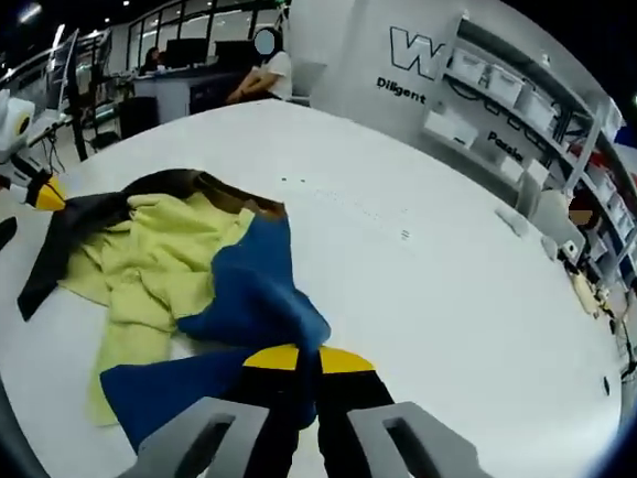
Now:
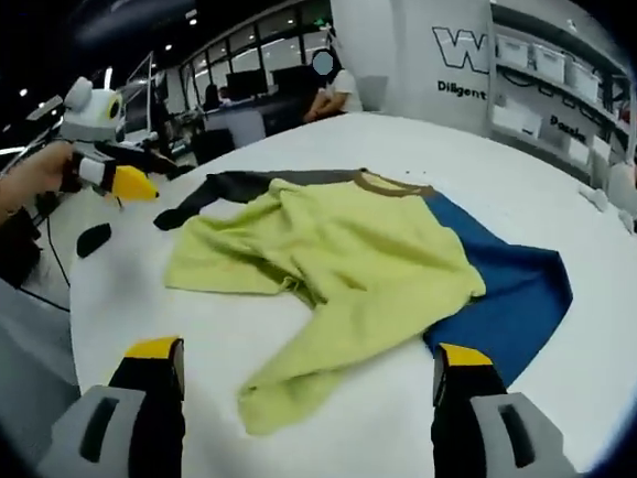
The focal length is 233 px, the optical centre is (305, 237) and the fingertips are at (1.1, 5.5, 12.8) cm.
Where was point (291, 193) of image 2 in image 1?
[149, 206]
